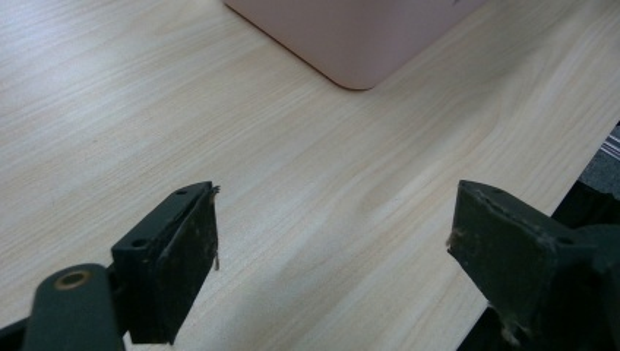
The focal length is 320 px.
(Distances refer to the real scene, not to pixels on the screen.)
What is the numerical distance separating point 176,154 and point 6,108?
3.94 inches

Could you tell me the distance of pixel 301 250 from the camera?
143 millimetres

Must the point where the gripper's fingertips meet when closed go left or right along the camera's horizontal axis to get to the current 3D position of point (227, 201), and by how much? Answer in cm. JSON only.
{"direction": "left", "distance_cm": 4.9}

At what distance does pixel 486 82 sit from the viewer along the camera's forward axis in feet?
0.68

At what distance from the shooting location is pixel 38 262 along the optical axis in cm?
13.2

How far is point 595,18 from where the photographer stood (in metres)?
0.26

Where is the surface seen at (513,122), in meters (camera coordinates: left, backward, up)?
(-0.123, -0.191, 0.033)

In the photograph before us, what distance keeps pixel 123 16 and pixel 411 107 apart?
20.6 centimetres

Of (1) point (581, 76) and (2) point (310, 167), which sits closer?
(2) point (310, 167)

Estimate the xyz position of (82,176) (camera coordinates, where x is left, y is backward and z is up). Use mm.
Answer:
(112, -154, 0)

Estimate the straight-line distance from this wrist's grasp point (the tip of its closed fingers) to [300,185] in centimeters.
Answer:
4.8

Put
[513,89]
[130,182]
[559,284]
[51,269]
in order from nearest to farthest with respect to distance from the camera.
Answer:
1. [559,284]
2. [51,269]
3. [130,182]
4. [513,89]

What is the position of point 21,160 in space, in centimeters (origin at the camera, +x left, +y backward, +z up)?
(14.4, -15.7, 0.8)

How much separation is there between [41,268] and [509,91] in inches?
10.59

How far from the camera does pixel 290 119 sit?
18.1 cm

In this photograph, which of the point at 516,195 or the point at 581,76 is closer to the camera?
the point at 516,195

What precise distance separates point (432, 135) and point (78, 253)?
0.18 meters

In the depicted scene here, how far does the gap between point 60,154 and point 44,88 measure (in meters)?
0.05

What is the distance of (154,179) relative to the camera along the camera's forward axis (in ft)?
0.51

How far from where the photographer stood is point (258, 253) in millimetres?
140

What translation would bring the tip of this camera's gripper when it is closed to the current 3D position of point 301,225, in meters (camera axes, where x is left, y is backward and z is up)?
(0.013, -0.035, -0.016)

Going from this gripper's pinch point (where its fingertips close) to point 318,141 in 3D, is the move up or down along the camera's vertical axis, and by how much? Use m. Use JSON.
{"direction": "up", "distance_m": 0.026}

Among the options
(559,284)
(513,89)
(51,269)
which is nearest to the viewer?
(559,284)

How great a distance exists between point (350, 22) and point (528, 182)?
4.97 inches

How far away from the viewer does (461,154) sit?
17.6 centimetres

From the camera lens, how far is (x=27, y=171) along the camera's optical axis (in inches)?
6.05

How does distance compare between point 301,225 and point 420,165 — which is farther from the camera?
point 420,165
